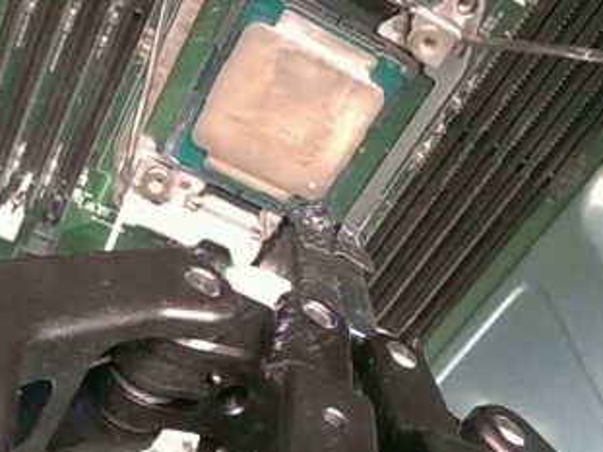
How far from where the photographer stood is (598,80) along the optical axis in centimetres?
22.2

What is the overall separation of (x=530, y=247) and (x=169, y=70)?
0.404 ft

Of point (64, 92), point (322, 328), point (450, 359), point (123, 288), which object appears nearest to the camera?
point (123, 288)

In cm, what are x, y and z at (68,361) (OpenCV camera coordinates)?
(-2.8, 1.6, 9.0)

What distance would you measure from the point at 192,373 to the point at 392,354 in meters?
0.039

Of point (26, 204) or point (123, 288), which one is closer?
point (123, 288)

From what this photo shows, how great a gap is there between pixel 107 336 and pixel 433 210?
15.9 cm

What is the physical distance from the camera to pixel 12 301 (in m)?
0.085

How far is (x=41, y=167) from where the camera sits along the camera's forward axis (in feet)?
0.727

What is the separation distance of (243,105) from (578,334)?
0.363 feet

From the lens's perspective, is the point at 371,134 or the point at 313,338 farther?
the point at 371,134

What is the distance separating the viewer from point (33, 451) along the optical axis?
9.2 cm

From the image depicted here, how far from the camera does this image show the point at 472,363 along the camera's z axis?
0.253 m

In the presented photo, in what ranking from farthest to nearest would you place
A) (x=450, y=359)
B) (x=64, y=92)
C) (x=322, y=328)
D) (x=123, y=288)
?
(x=450, y=359)
(x=64, y=92)
(x=322, y=328)
(x=123, y=288)

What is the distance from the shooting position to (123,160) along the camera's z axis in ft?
0.729

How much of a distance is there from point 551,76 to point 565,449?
10.1 centimetres

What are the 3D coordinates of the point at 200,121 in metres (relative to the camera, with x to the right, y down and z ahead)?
(-0.028, -0.028, 0.213)

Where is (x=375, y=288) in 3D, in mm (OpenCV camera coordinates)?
(24, 20, 251)

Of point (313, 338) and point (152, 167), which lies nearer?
point (313, 338)

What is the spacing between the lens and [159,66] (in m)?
0.212

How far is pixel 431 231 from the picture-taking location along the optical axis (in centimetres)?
24.1

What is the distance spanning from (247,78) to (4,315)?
13.6 cm

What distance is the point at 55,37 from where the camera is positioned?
0.671 ft
